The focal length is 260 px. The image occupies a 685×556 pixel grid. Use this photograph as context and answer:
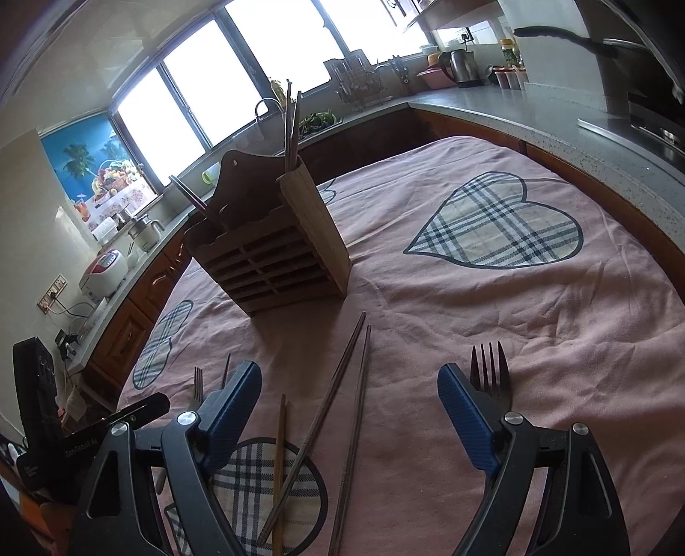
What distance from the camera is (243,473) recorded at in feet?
0.561

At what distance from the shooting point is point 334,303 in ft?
0.906

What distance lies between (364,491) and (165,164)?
2680 mm

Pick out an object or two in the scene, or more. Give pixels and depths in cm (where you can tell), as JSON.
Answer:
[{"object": "grey speckled worktop", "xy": [556, 124]}, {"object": "sink tap", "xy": [258, 103], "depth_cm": 124.6}, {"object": "rice cooker", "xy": [105, 271]}, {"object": "kettle", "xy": [460, 66]}, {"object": "bright windows", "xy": [184, 111]}]

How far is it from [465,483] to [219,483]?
0.659 ft

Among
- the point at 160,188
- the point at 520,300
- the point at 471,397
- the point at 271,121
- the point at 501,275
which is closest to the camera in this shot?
the point at 471,397

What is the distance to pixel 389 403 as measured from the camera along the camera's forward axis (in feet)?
0.563

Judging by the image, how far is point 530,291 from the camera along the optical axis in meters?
0.175

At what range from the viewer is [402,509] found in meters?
0.116

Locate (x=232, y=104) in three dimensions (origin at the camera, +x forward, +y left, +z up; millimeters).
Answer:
(1521, 904, 1484)

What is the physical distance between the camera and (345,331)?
24.0 cm

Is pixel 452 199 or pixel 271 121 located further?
pixel 271 121

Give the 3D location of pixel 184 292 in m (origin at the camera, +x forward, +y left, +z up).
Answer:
(0.508, 0.366, 0.003)

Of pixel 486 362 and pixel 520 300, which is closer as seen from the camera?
pixel 486 362

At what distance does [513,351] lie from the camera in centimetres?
15.4

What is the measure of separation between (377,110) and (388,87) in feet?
1.254

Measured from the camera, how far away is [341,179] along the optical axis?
1.819 feet

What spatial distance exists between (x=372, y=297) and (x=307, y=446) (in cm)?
15.1
